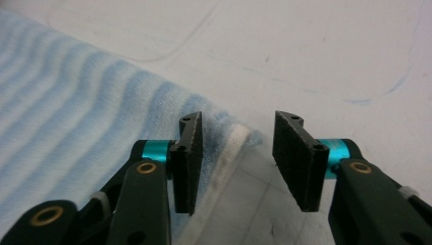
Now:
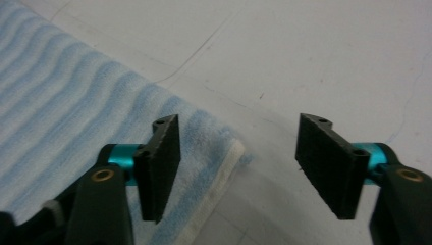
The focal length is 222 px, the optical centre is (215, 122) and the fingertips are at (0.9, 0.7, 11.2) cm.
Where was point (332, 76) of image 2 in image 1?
[333, 34]
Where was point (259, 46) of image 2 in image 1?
[259, 15]
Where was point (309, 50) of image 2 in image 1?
[308, 14]
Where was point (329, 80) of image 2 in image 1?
[331, 38]
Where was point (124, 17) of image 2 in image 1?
[122, 5]
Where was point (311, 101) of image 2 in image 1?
[316, 58]
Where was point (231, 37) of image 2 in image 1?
[231, 10]
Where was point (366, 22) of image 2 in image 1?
out of view
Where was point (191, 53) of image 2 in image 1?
[192, 29]
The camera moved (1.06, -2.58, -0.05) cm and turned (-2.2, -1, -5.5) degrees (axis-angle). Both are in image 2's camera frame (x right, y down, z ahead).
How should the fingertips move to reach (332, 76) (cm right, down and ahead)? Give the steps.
In image 1: (333, 34)
Lens distortion: small
Corrected for the turn = (333, 34) rotated by (2.2, 1, 5.5) degrees = (348, 35)
Parallax in y = 35 - 76 = -41 px
Pixels from centre = 35 - 122 = -87 px
Depth = (focal length × move down - pixels from centre × move ahead) / parallax = (222 × (-2.58) - (-87) × (-0.05)) / (-41) = (-572.76 - 4.35) / (-41) = -577.11 / (-41) = 14.1 cm
Right of the camera = (x - centre x) × depth / focal length = (332 - 215) × 14.1 / 222 = 7.4 cm
Down from the camera = (y - centre y) × depth / focal length = (76 - 122) × 14.1 / 222 = -2.9 cm
Offset = (right, down, depth) - fingertips = (7.4, -2.9, 14.1) - (0.9, 0.7, 11.2) = (6.5, -3.6, 2.9) cm
Between the fingers? no
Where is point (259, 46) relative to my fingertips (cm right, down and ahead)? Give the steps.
In image 1: (259, 15)
Lens distortion: small
Corrected for the turn = (259, 15) rotated by (2.2, 1, 5.5) degrees = (275, 9)
Parallax in y = 9 - 46 = -37 px
Pixels from centre = 9 - 122 = -113 px
Depth = (focal length × move down - pixels from centre × move ahead) / parallax = (222 × (-2.58) - (-113) × (-0.05)) / (-37) = (-572.76 - 5.65) / (-37) = -578.41 / (-37) = 15.6 cm
Right of the camera = (x - centre x) × depth / focal length = (259 - 215) × 15.6 / 222 = 3.1 cm
Down from the camera = (y - centre y) × depth / focal length = (46 - 122) × 15.6 / 222 = -5.3 cm
Offset = (right, down, depth) - fingertips = (3.1, -5.3, 15.6) - (0.9, 0.7, 11.2) = (2.2, -6.0, 4.4) cm
Between the fingers? no
